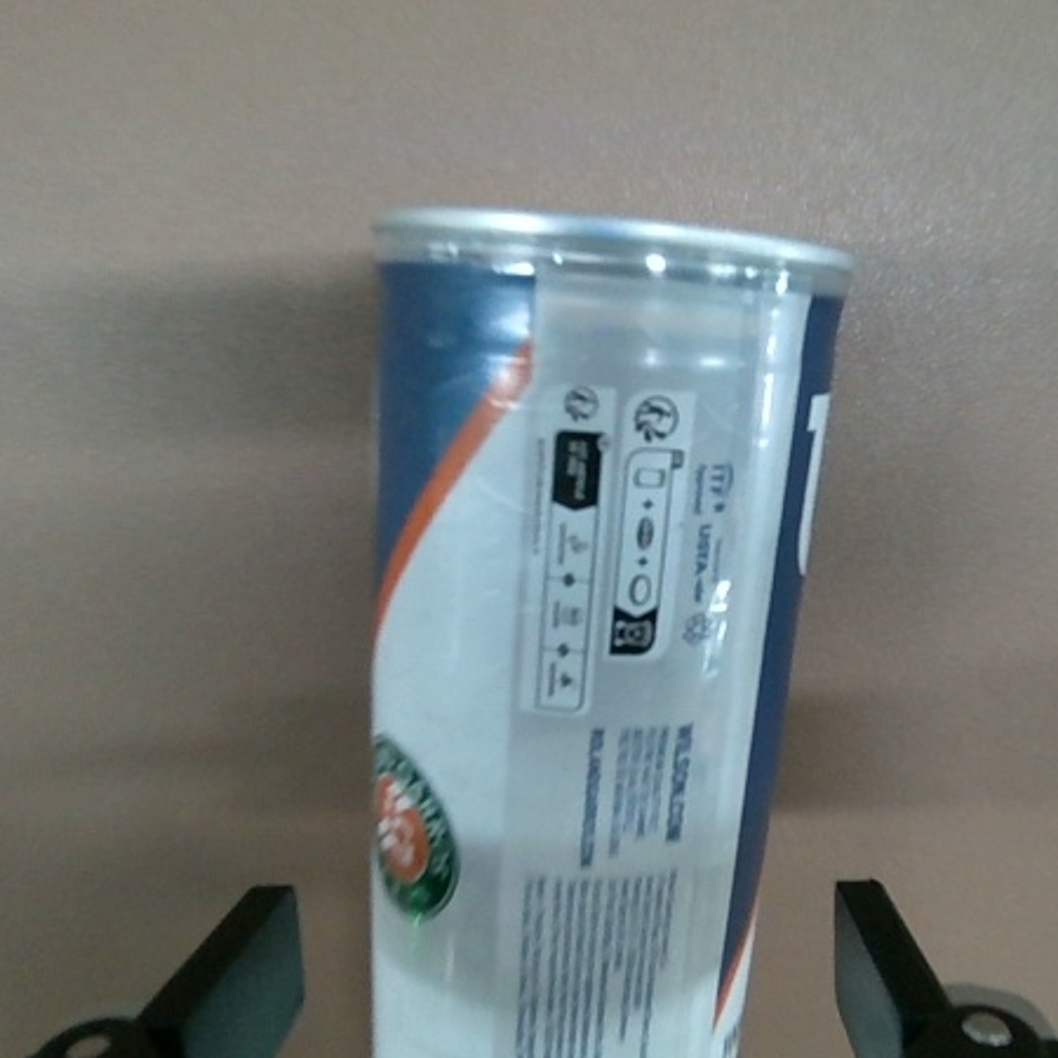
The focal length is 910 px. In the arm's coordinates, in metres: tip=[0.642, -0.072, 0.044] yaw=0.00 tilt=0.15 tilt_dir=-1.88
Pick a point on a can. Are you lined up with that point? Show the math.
Can: pixel (600, 706)
Spot straight below the gripper: (568, 899)
Offset right in the picture ≈ 0.008 m
Offset up in the picture ≈ 0.047 m
Picture right, in the arm's axes = (cos(yaw), sin(yaw)) = (cos(0.00), sin(0.00)) = (1.000, 0.000)
Picture up, in the arm's axes = (-sin(yaw), cos(yaw)) = (0.000, 1.000)
Move = offset right · picture right + offset up · picture up = 0.008 · (1.000, 0.000) + 0.047 · (0.000, 1.000) = (0.008, 0.047) m
Goal = tip + move = (0.642, -0.072) + (0.008, 0.047) = (0.650, -0.025) m
Distance to move = √(0.008² + 0.047²) = 0.048 m
Lined up (within 0.02 m)? 0.048 ≥ 0.02, so no
